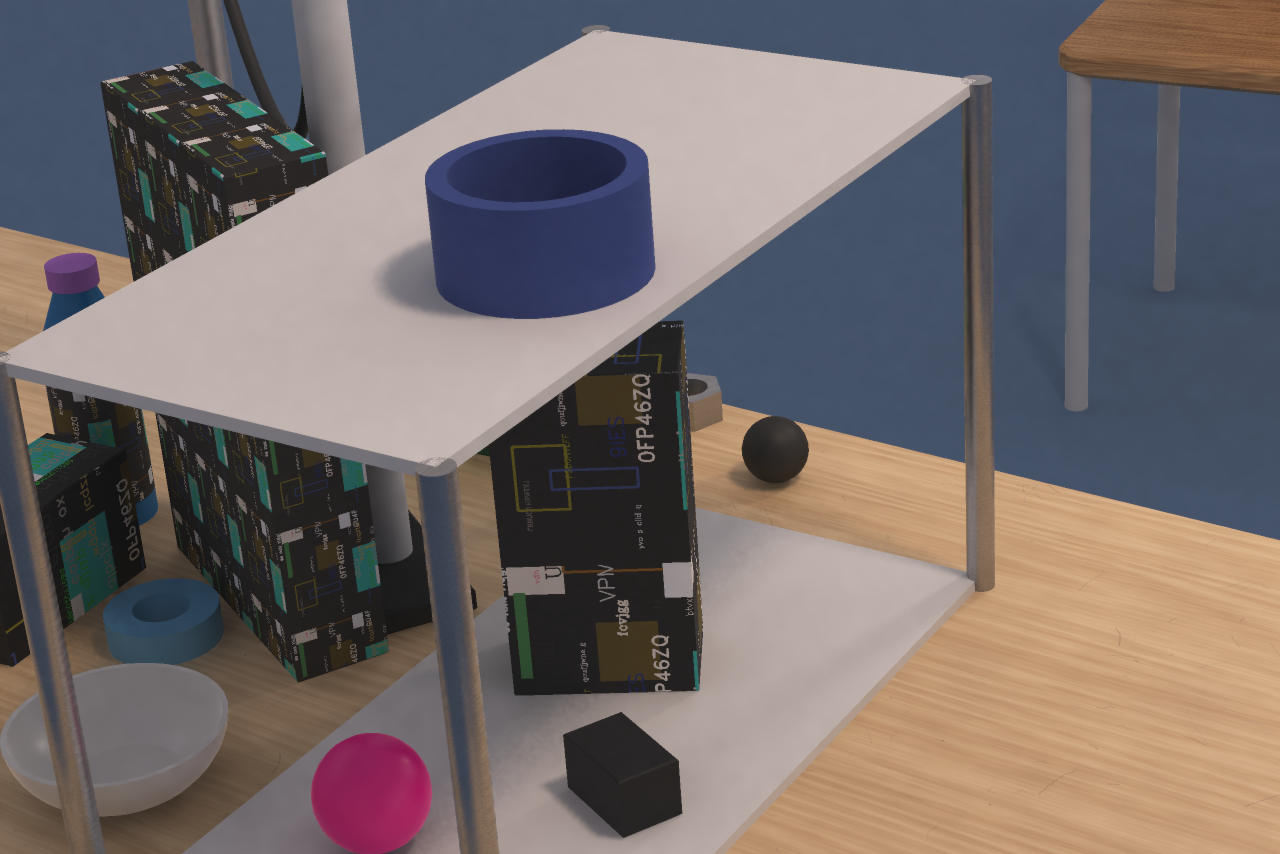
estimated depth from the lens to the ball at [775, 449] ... 1.53 meters
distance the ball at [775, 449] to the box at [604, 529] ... 0.25 meters
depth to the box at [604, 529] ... 1.30 meters
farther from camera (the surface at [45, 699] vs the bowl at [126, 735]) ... The bowl at [126, 735]
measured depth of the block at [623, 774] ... 1.22 meters
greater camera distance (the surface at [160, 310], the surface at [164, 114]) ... The surface at [164, 114]
